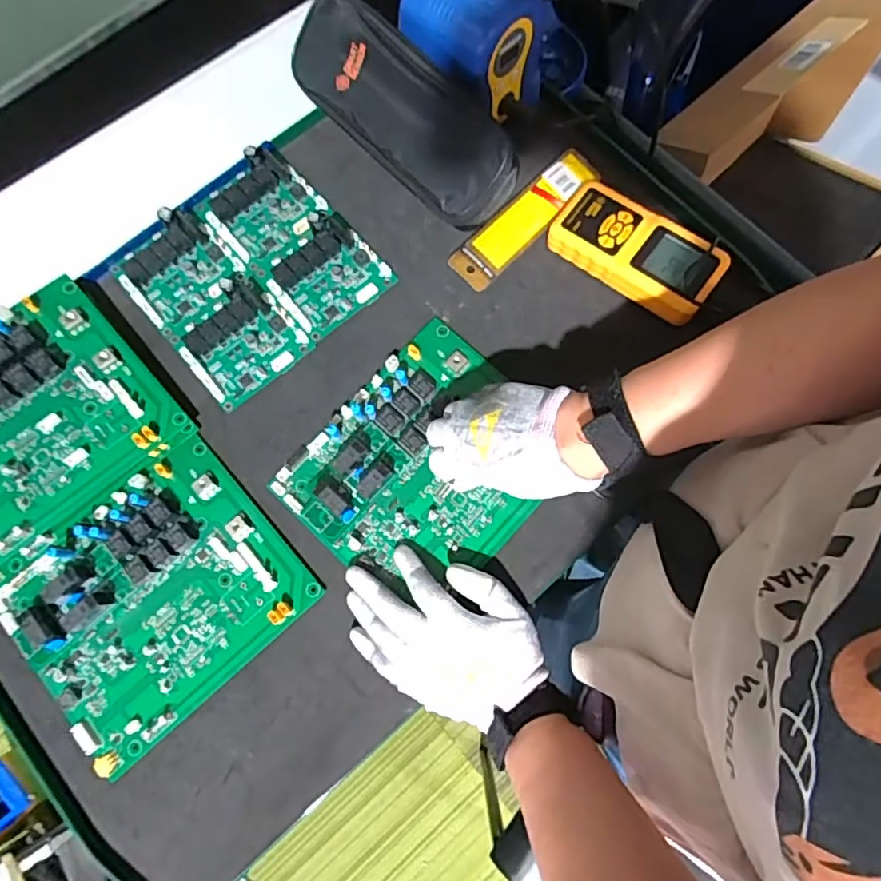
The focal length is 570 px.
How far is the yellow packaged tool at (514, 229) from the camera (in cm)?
51.7
